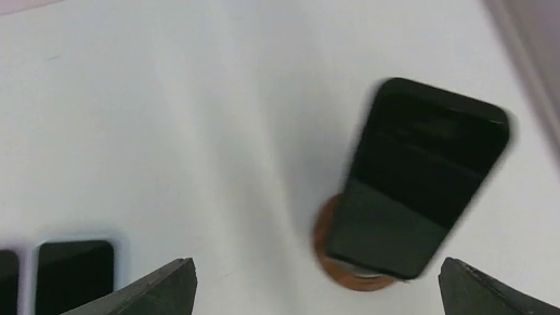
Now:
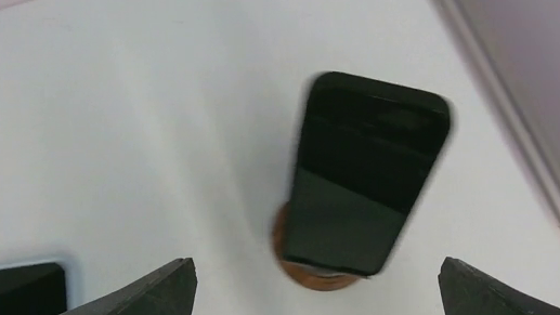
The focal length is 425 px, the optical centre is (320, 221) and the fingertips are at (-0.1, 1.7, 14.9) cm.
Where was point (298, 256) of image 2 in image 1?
[340, 253]
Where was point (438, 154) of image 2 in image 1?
[494, 163]
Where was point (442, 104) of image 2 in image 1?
[502, 115]
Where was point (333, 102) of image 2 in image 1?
[398, 107]
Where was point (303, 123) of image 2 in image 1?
[366, 124]
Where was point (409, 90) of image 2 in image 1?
[472, 100]
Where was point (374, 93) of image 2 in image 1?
[444, 103]
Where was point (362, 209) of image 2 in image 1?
[409, 213]
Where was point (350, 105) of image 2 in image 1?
[414, 111]
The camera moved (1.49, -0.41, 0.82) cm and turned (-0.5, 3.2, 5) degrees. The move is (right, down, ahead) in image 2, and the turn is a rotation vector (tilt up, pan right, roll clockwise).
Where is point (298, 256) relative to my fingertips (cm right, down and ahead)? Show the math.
Same point in image 1: (340, 253)
Lens distortion: small
Corrected for the turn = (340, 253) rotated by (0.5, -3.2, -5) degrees = (319, 248)
Parallax in x = 319 - 298 = 21 px
Pixels from centre = 319 - 320 = -1 px
Depth = (focal length × move right - pixels from centre × move ahead) / parallax = (425 × 1.49 - (-1) × 0.82) / 21 = (633.25 - (-0.82)) / 21 = 634.07 / 21 = 30.2 cm
Right of the camera = (x - centre x) × depth / focal length = (298 - 320) × 30.2 / 425 = -1.6 cm
Down from the camera = (y - centre y) × depth / focal length = (256 - 221) × 30.2 / 425 = 2.5 cm
Offset = (right, down, depth) - fingertips = (-1.6, 2.5, 30.2) - (-0.1, 1.7, 14.9) = (-1.5, 0.8, 15.3) cm
Would the fingertips close on that exact spot? no
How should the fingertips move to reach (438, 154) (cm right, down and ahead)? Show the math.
Same point in image 1: (494, 163)
Lens distortion: small
Corrected for the turn = (494, 163) rotated by (0.5, -3.2, -5) degrees = (461, 147)
Parallax in x = 461 - 438 = 23 px
Pixels from centre = 461 - 320 = 141 px
Depth = (focal length × move right - pixels from centre × move ahead) / parallax = (425 × 1.49 - 141 × 0.82) / 23 = (633.25 - 115.62) / 23 = 517.63 / 23 = 22.5 cm
Right of the camera = (x - centre x) × depth / focal length = (438 - 320) × 22.5 / 425 = 6.2 cm
Down from the camera = (y - centre y) × depth / focal length = (154 - 221) × 22.5 / 425 = -3.5 cm
Offset = (right, down, depth) - fingertips = (6.2, -3.5, 22.5) - (-0.1, 1.7, 14.9) = (6.3, -5.2, 7.6) cm
Would the fingertips close on that exact spot? no
